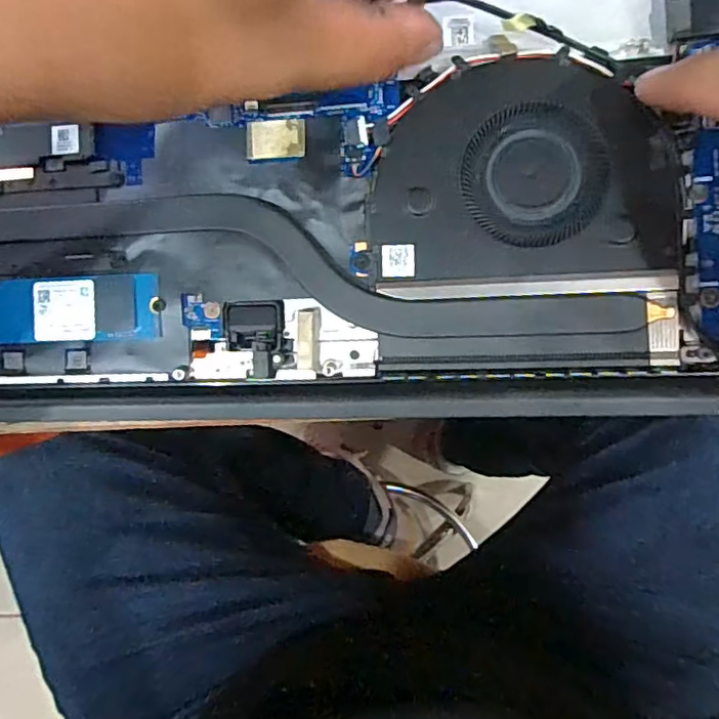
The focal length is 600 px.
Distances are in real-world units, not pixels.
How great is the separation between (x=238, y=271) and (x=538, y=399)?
10.3 cm

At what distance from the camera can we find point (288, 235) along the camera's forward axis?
0.621 feet

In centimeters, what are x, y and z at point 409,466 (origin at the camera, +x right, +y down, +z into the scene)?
(7.5, 15.8, 96.6)

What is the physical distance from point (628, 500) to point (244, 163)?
0.392 metres

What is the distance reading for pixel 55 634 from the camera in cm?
45.2

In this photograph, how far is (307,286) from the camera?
0.189 meters

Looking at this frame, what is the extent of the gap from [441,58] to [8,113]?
0.434 ft

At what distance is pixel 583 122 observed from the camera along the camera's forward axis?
0.176 m

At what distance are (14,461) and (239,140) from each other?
362 mm

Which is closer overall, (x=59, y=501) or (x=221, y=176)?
(x=221, y=176)

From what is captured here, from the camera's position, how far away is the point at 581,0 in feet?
0.580

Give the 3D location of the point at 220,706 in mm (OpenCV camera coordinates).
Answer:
(-93, 224, 421)

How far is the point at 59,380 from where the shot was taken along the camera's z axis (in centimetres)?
20.4

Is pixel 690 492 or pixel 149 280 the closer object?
pixel 149 280

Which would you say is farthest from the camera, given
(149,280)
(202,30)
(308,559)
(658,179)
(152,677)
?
(308,559)

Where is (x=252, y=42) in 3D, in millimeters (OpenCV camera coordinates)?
(-20, -60, 105)

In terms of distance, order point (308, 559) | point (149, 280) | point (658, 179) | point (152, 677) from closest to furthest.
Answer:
point (658, 179) → point (149, 280) → point (152, 677) → point (308, 559)

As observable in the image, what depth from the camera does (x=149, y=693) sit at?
1.418 feet

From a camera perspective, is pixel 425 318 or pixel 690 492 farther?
pixel 690 492

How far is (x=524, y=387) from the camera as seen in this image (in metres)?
0.189

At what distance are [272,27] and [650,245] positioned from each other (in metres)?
0.127

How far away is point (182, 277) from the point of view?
0.196 metres

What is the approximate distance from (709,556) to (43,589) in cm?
46.8
